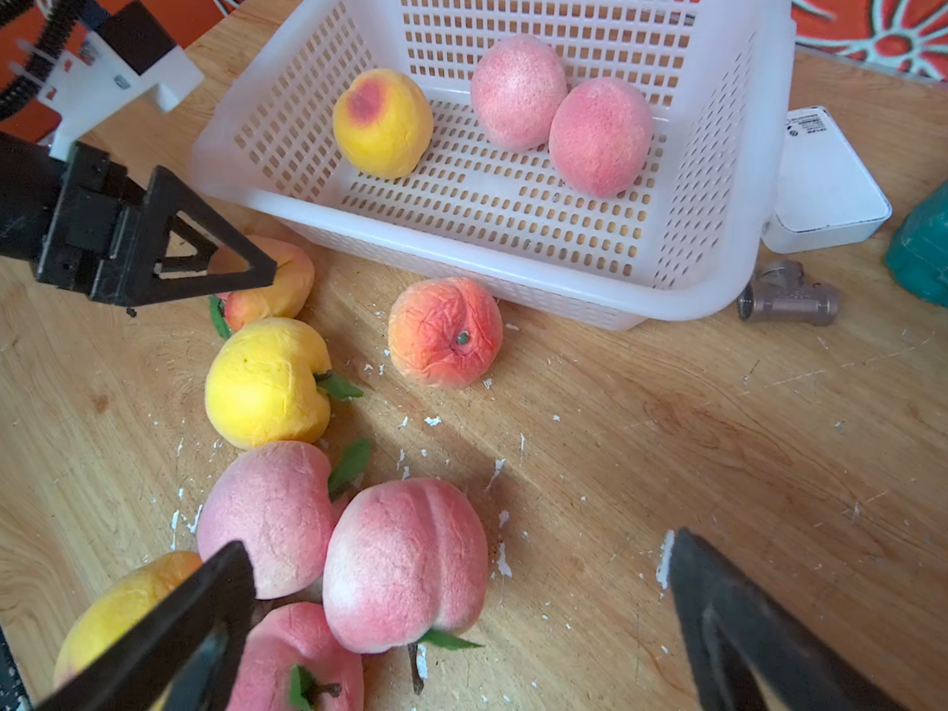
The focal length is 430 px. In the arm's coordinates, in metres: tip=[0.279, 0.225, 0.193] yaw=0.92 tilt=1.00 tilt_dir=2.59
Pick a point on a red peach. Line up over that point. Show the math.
Red peach: pixel (409, 553)
Where the gripper would land: (515, 576)
Gap right in the image ≈ -0.042 m
Gap up in the image ≈ 0.007 m
Image right, in the arm's axes = (cos(yaw), sin(yaw)) = (cos(0.92), sin(0.92)) = (0.606, 0.796)
Image up, in the arm's axes = (-sin(yaw), cos(yaw)) = (-0.796, 0.606)
Move = gap right × image right + gap up × image up = -0.042 × (0.606, 0.796) + 0.007 × (-0.796, 0.606) = (-0.031, -0.029) m
Target = tip + move = (0.279, 0.225) + (-0.031, -0.029) = (0.248, 0.196) m
Length of the move = √((-0.031)² + (-0.029)²) = 0.042 m
Lined up to begin with (within 0.02 m)? 0.042 ≥ 0.02, so no
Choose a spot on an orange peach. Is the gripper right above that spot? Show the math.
Orange peach: pixel (444, 327)
Where the gripper would land: (515, 576)
Gap right in the image ≈ -0.031 m
Gap up in the image ≈ 0.117 m
Image right, in the arm's axes = (cos(yaw), sin(yaw)) = (cos(0.92), sin(0.92)) = (0.606, 0.796)
Image up, in the arm's axes = (-sin(yaw), cos(yaw)) = (-0.796, 0.606)
Move = gap right × image right + gap up × image up = -0.031 × (0.606, 0.796) + 0.117 × (-0.796, 0.606) = (-0.112, 0.046) m
Target = tip + move = (0.279, 0.225) + (-0.112, 0.046) = (0.167, 0.271) m
Length of the move = √((-0.112)² + 0.046²) = 0.121 m
Lined up (within 0.02 m)? 0.121 ≥ 0.02, so no
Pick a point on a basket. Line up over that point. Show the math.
Basket: pixel (685, 25)
Where the gripper would land: (515, 576)
Gap right in the image ≈ 0.147 m
Gap up in the image ≈ 0.330 m
Image right, in the arm's axes = (cos(yaw), sin(yaw)) = (cos(0.92), sin(0.92)) = (0.606, 0.796)
Image up, in the arm's axes = (-sin(yaw), cos(yaw)) = (-0.796, 0.606)
Move = gap right × image right + gap up × image up = 0.147 × (0.606, 0.796) + 0.330 × (-0.796, 0.606) = (-0.174, 0.317) m
Target = tip + move = (0.279, 0.225) + (-0.174, 0.317) = (0.105, 0.542) m
Length of the move = √((-0.174)² + 0.317²) = 0.362 m
Lined up to begin with (within 0.02 m)? 0.362 ≥ 0.02, so no
